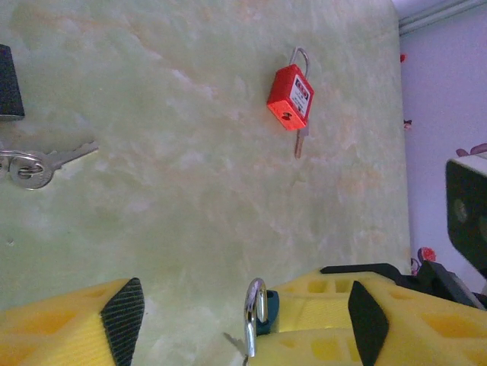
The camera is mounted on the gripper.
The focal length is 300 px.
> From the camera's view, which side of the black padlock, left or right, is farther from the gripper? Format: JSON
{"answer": "left"}
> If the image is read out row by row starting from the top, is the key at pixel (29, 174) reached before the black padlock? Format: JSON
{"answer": "no"}
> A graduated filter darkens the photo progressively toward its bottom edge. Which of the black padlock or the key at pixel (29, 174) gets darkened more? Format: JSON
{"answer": "the key"}
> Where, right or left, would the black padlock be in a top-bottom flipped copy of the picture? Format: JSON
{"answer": "left"}
